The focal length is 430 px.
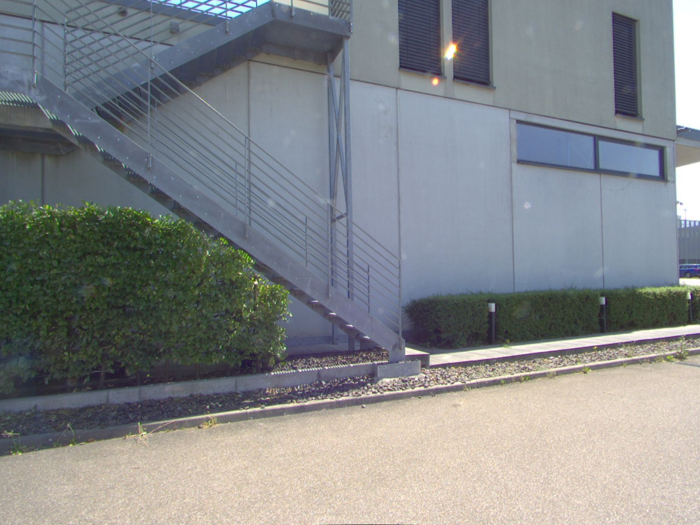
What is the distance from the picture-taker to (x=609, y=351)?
7203mm

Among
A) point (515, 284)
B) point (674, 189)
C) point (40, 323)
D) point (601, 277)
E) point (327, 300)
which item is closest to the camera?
point (40, 323)

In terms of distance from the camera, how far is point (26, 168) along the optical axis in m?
6.29

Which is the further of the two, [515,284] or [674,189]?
[674,189]

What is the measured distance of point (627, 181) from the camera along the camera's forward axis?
10.9 meters

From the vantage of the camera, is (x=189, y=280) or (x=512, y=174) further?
(x=512, y=174)

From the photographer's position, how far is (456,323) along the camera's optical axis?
7365 mm

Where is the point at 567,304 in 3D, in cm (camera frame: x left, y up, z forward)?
(-431, -80, 834)

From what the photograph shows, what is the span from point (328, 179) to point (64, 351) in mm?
4754

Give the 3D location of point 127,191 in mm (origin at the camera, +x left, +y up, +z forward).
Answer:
(3401, 1037, 6730)

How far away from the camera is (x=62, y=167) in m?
6.44

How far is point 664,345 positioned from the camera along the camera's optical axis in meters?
7.63

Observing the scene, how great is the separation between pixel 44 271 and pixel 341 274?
370 centimetres

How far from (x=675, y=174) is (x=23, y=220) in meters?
14.4

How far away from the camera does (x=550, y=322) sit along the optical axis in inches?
320

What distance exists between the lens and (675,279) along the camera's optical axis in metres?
11.5

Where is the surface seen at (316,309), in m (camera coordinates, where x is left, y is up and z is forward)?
(0.50, -0.68, 6.47)

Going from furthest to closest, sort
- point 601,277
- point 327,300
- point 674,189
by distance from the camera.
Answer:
point 674,189, point 601,277, point 327,300

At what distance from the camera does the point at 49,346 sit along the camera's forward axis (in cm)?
453

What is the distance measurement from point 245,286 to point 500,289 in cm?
620

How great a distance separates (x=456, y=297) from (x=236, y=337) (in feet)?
13.2

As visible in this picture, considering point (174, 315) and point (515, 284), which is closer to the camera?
point (174, 315)

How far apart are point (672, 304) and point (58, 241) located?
11.5 m
